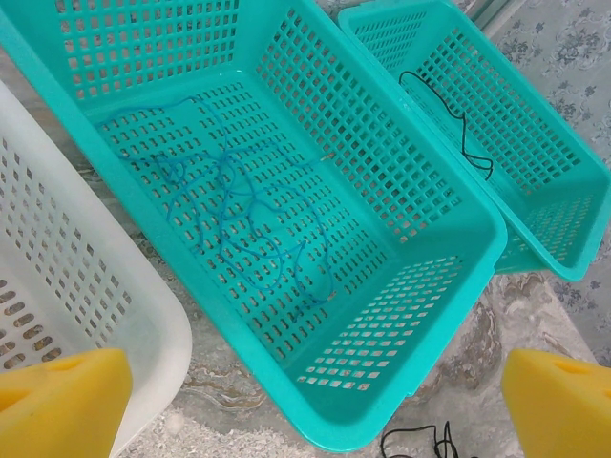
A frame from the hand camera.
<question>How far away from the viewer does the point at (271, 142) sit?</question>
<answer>Around 16 inches.</answer>
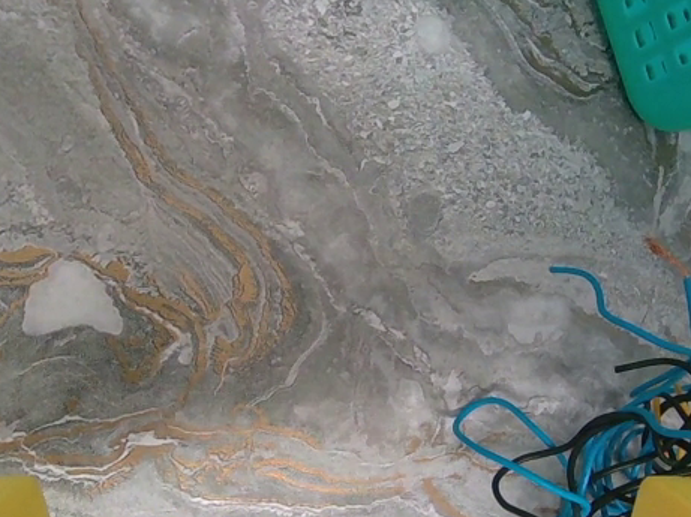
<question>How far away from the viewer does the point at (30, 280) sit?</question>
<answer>Around 5 inches.</answer>
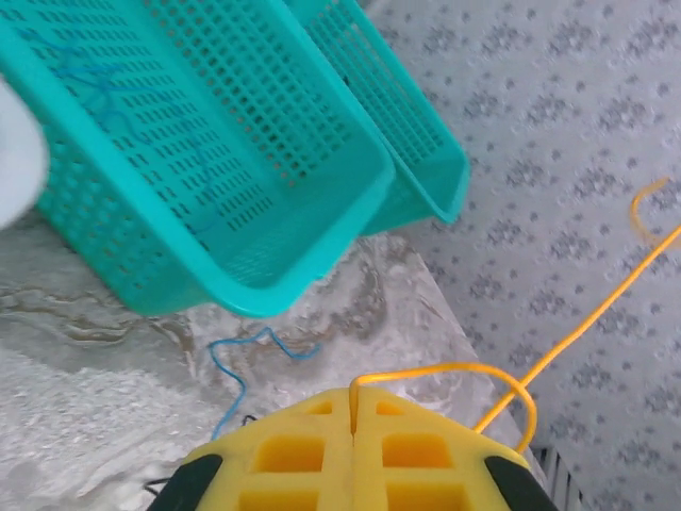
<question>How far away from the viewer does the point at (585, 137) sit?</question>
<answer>Around 21 inches.</answer>
